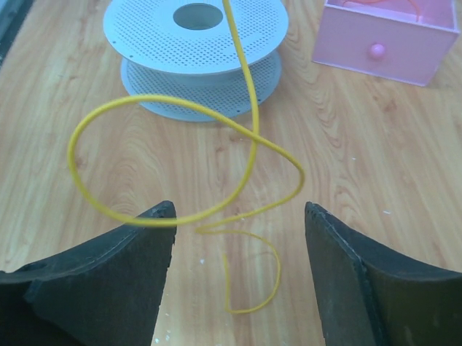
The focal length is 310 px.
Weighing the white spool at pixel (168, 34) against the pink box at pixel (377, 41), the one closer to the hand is the white spool.
